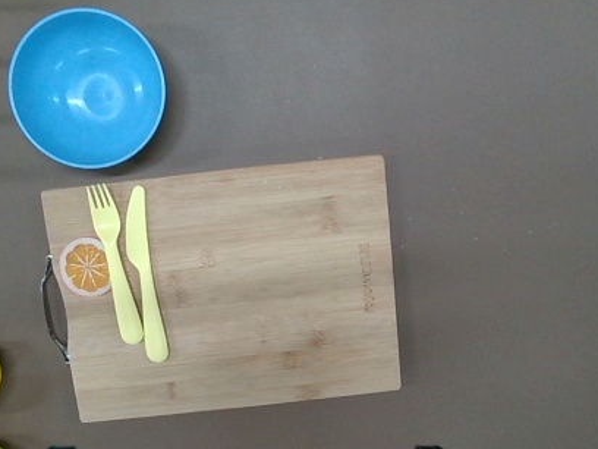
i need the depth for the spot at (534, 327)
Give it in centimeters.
59
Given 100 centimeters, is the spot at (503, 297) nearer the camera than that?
yes
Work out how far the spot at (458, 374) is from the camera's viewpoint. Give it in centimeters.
59
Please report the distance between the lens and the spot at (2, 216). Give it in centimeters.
55
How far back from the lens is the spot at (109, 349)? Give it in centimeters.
55
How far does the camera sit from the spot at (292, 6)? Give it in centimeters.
54
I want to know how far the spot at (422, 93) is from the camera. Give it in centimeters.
56
